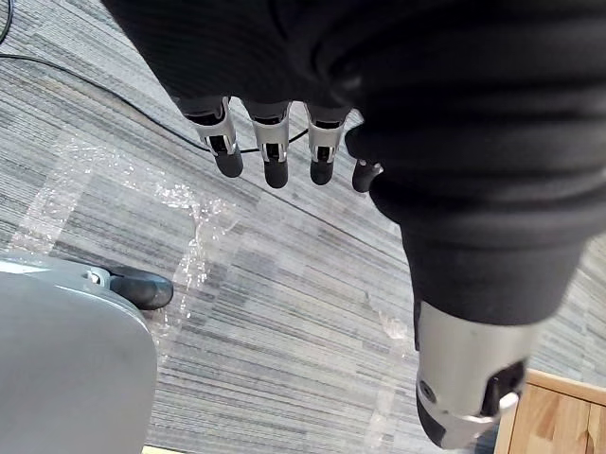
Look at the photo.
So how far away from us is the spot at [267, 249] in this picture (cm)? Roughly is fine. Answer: 64
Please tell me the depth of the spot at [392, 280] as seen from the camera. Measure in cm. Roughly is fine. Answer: 78
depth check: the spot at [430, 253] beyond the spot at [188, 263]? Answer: nope
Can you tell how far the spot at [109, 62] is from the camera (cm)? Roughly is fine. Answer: 52
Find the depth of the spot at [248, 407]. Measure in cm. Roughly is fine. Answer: 60
